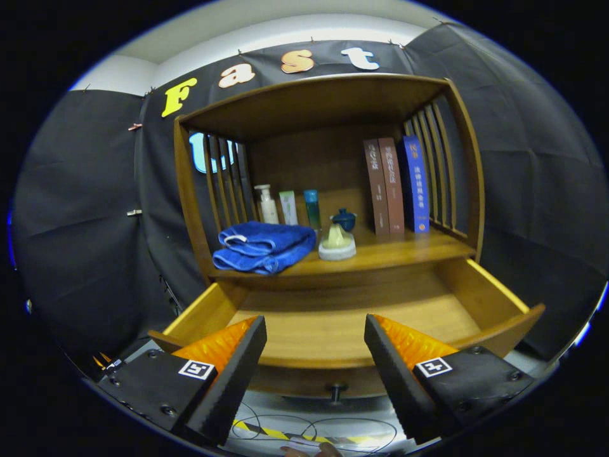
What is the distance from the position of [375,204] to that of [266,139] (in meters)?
0.448

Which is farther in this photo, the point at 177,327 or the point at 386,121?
the point at 386,121

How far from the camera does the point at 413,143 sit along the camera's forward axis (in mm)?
391

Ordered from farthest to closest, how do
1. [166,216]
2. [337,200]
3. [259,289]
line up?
1. [166,216]
2. [337,200]
3. [259,289]

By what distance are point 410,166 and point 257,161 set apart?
19.11 inches

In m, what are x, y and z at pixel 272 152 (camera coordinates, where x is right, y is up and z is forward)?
(-0.110, 0.292, 0.652)

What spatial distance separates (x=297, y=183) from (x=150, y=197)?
1.099 m

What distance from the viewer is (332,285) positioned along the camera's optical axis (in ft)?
1.541

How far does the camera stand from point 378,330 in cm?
10.6

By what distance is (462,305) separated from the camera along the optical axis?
0.910ft

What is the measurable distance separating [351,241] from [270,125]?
44.3cm

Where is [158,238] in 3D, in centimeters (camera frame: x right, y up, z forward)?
(-97.2, -6.7, 113.8)

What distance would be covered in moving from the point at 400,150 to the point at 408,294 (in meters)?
0.379

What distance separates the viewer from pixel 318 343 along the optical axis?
11.87 inches

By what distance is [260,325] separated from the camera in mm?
125

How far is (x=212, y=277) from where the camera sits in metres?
0.377

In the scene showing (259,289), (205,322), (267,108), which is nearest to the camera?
(205,322)

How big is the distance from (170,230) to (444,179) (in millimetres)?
1460

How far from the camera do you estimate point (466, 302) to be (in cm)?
26.5

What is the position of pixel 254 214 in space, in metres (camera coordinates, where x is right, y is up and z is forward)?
(-0.166, 0.054, 0.669)

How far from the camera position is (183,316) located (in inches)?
10.48

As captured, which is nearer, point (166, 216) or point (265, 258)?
point (265, 258)

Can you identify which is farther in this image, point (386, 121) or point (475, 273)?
point (386, 121)
